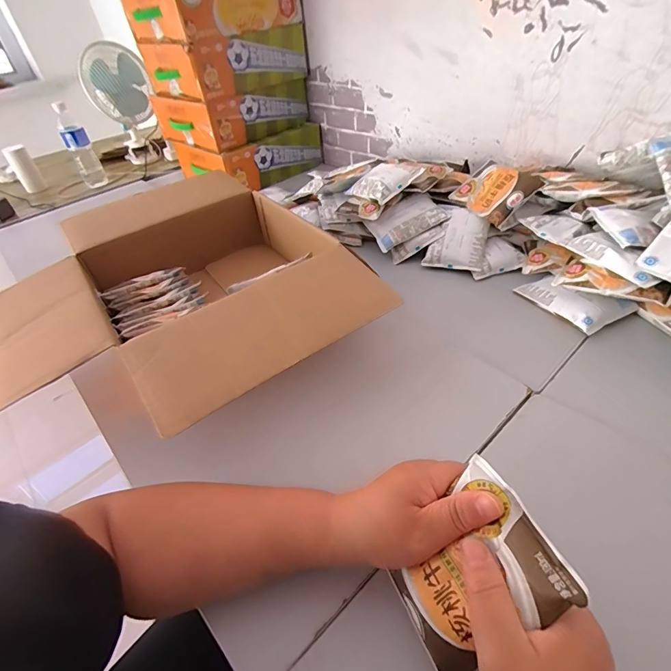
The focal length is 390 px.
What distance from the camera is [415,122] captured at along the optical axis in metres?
0.851

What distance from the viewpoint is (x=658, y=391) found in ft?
1.469

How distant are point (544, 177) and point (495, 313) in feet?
0.787

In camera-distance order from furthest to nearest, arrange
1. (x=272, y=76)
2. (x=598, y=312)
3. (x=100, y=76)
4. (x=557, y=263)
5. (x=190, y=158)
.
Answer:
(x=100, y=76)
(x=190, y=158)
(x=272, y=76)
(x=557, y=263)
(x=598, y=312)

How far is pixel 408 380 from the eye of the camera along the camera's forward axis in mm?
488

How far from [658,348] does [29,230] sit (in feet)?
5.056

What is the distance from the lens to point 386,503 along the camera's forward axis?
0.921 feet

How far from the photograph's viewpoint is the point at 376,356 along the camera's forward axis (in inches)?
20.02

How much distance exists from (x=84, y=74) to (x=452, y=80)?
1.140 meters

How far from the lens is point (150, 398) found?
394 mm

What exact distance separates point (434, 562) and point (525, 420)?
0.228m

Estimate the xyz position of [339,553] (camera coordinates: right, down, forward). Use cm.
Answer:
(0.3, 16.0, 28.7)

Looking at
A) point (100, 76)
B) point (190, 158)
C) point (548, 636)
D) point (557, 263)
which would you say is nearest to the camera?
point (548, 636)

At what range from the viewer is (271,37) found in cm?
88.9

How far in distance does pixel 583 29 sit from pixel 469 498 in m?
0.686

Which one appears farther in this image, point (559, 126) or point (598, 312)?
point (559, 126)

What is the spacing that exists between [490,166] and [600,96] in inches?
6.71

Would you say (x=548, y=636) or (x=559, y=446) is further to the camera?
(x=559, y=446)

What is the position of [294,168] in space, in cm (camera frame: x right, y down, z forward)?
(-11.5, -46.3, 108.4)

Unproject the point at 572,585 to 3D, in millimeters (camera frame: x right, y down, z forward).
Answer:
(134, 141, 221)

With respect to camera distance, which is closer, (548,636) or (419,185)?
(548,636)

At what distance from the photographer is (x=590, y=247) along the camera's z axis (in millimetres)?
515

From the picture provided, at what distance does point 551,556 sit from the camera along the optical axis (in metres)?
0.234
